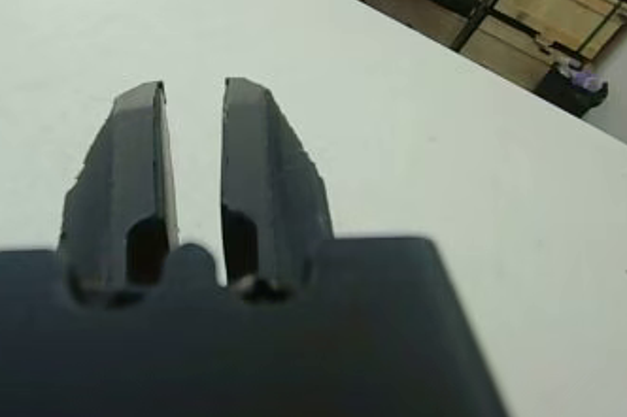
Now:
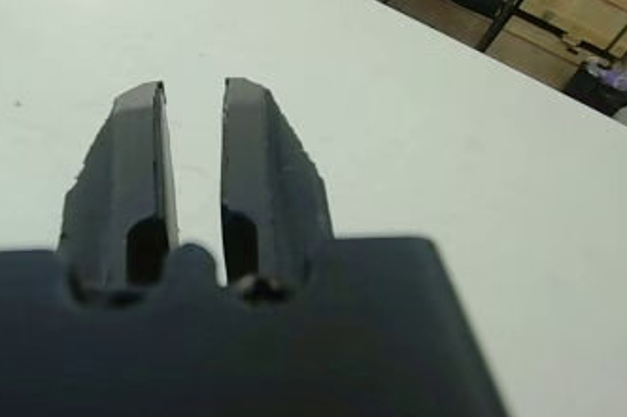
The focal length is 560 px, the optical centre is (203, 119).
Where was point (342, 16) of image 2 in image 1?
[317, 8]
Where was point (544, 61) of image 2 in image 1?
[517, 61]
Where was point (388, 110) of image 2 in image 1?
[358, 101]
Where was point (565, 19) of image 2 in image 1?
[538, 20]
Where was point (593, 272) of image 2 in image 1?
[552, 261]
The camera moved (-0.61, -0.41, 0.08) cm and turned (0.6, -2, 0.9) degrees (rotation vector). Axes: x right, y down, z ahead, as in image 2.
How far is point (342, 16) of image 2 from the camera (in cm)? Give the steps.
In image 1: (317, 8)
Lens distortion: small
With the camera's turn undone = (317, 8) rotated by (-0.6, 2, -0.9) degrees = (336, 11)
Disparity in x = 336 - 342 = -6 px, too small to triangulate
Depth by eye ≈ 53.0 cm
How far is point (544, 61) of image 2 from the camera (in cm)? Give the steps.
In image 1: (517, 61)
Lens distortion: small
With the camera's turn undone = (517, 61) rotated by (-0.6, 2, -0.9) degrees = (542, 61)
Disparity in x = 542 - 544 = -2 px, too small to triangulate
Depth by eye ≈ 238.4 cm
